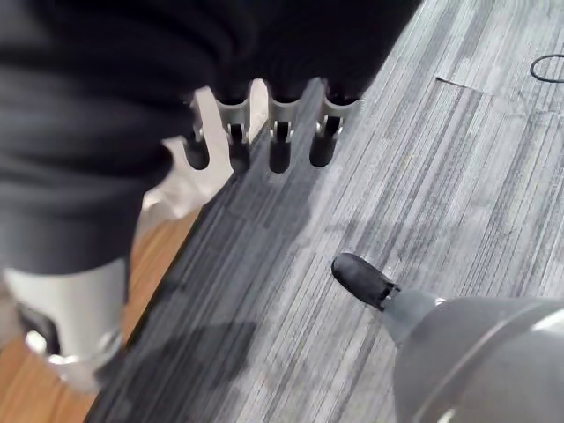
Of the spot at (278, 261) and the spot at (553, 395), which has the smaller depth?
the spot at (553, 395)
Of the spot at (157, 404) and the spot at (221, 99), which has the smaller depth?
the spot at (221, 99)
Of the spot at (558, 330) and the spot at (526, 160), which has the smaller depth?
the spot at (558, 330)
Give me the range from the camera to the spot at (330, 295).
56.0 cm
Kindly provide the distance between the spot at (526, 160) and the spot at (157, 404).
89.5 cm
